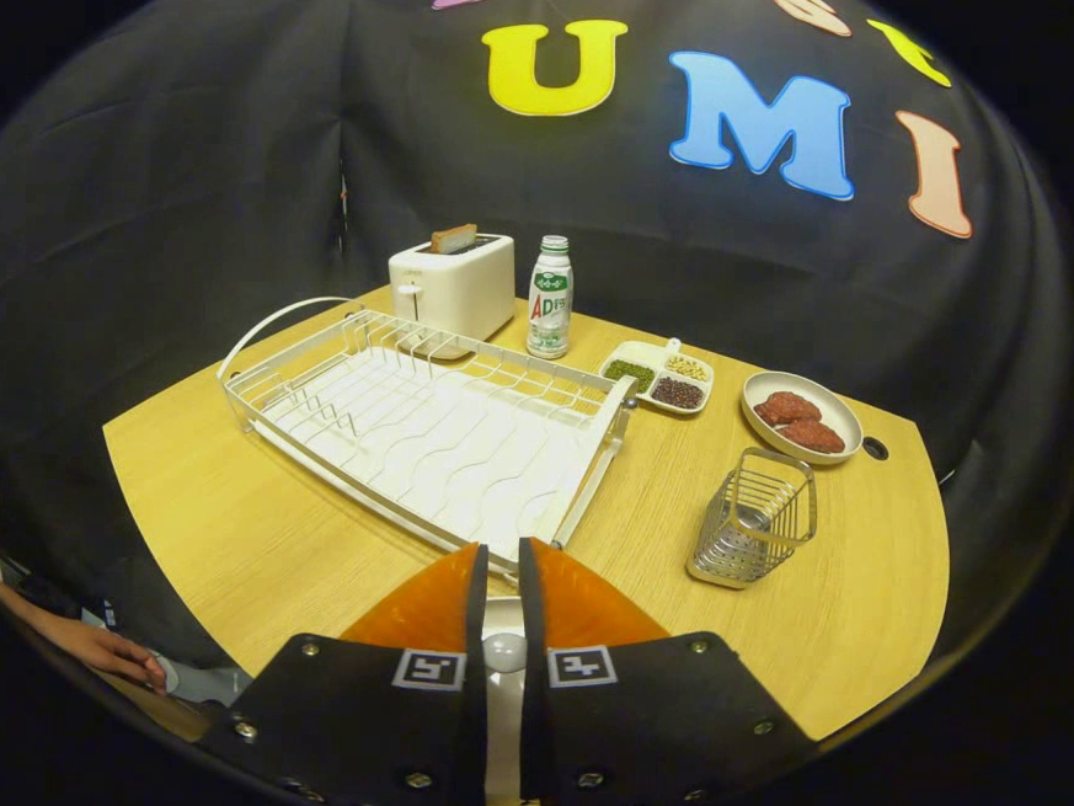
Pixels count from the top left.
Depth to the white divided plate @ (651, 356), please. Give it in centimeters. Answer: about 59.1 centimeters
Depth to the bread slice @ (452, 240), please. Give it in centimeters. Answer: about 54.8 centimeters
